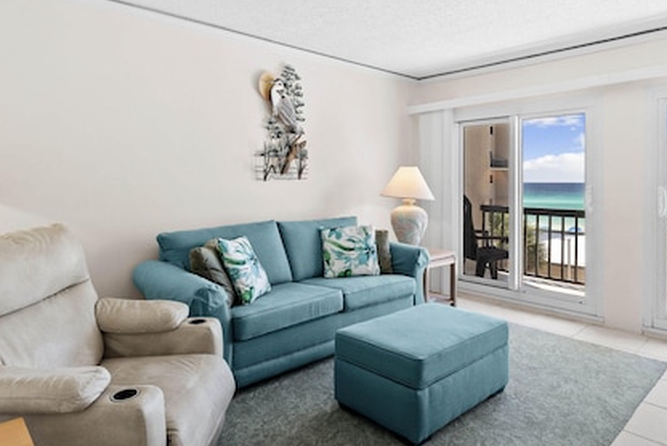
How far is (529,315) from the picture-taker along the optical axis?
13.9 feet

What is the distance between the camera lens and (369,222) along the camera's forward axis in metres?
4.71

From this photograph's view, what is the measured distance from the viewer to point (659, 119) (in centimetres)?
354

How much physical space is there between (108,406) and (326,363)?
1898 millimetres

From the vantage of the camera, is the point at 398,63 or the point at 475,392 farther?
the point at 398,63

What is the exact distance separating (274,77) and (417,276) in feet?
6.63

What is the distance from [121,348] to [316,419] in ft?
3.36

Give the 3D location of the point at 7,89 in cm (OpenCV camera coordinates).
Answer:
(-185, -76, 252)

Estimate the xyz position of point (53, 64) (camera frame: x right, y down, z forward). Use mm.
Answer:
(-1684, -955, 2672)

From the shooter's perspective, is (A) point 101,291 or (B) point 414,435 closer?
(B) point 414,435

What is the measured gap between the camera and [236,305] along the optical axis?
281cm

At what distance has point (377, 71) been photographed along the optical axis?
4632mm

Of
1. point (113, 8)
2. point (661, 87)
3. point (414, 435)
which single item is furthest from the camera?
point (661, 87)

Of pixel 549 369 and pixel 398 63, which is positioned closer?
pixel 549 369

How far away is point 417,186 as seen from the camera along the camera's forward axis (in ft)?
14.0

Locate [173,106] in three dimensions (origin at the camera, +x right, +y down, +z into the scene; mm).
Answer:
(-1145, -840, 3222)

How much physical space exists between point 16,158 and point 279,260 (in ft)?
5.84

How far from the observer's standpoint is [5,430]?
48.4 inches

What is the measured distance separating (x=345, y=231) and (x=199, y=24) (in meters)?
1.93

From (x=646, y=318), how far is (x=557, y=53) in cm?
229

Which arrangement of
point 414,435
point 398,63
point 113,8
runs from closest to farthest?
1. point 414,435
2. point 113,8
3. point 398,63

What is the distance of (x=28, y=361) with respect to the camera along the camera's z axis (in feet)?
5.43

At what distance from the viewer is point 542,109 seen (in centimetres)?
416
